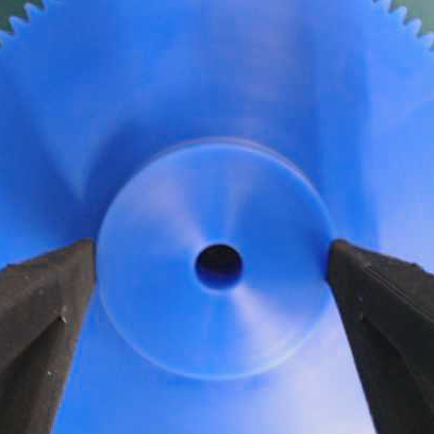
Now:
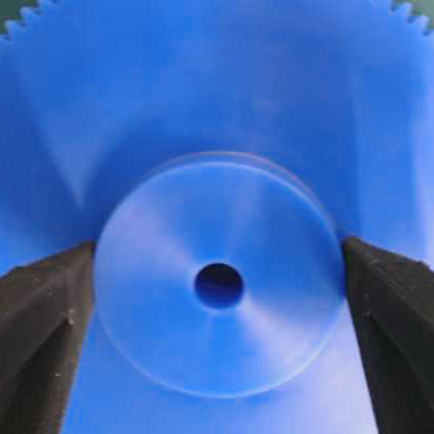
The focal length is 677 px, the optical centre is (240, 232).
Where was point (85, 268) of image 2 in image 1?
moved
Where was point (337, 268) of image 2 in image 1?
moved
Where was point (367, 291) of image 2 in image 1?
on the gripper
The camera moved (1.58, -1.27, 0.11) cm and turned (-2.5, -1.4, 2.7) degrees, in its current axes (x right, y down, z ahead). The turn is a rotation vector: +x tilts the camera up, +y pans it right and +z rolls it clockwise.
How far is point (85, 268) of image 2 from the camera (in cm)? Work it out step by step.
Match in image 1: it moved, so can't triangulate
Depth by eye ≈ 15.3 cm
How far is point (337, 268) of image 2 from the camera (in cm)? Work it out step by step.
Match in image 1: it moved, so can't triangulate
Depth by eye ≈ 15.8 cm
